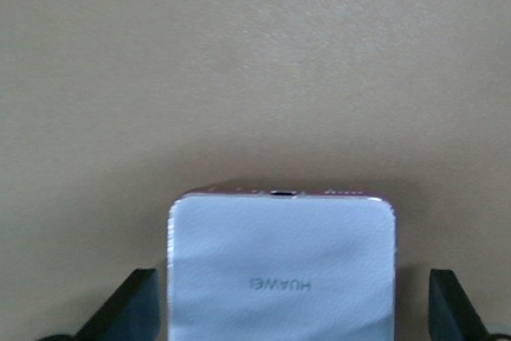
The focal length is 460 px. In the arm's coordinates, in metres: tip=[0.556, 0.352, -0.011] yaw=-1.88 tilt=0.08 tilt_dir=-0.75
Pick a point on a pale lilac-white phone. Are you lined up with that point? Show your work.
Pale lilac-white phone: pixel (283, 293)
Going straight down, the gripper lands at: (294, 280)
Gap right in the image ≈ -0.002 m
Gap up in the image ≈ 0.004 m
Image right, in the arm's axes = (cos(yaw), sin(yaw)) = (cos(-1.88), sin(-1.88)) = (-0.304, -0.953)
Image up, in the arm's axes = (-sin(yaw), cos(yaw)) = (0.953, -0.304)
Move = gap right * image right + gap up * image up = -0.002 * (-0.304, -0.953) + 0.004 * (0.953, -0.304) = (0.004, 0.001) m
New position = tip + move = (0.556, 0.352) + (0.004, 0.001) = (0.560, 0.353) m
Length of the move = sqrt(0.004^2 + 0.001^2) = 0.004 m
Lined up (within 0.02 m)? 0.004 < 0.02, so yes
